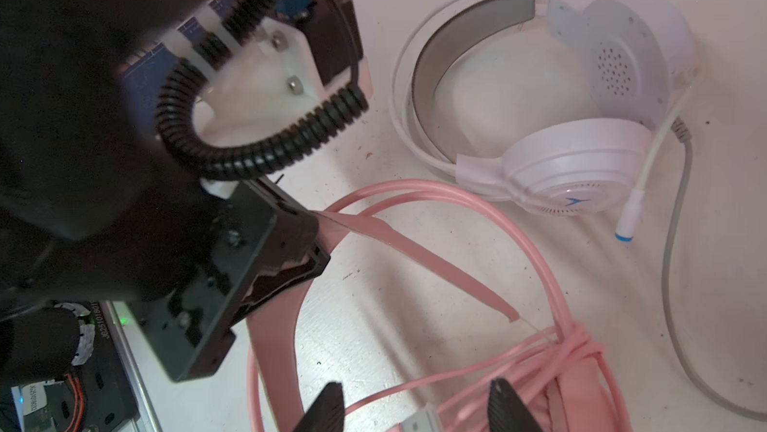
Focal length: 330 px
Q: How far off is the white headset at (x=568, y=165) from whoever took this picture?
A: That's 19.4 cm.
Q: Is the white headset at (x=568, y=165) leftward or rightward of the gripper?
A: Right, I think.
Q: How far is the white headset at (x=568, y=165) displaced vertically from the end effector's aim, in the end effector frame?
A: Should be 2.3 cm up.
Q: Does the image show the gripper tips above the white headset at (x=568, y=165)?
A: No.
